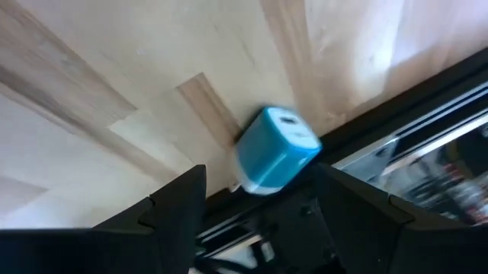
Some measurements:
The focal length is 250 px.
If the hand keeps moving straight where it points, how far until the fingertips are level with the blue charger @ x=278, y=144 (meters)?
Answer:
Approx. 0.01 meters.
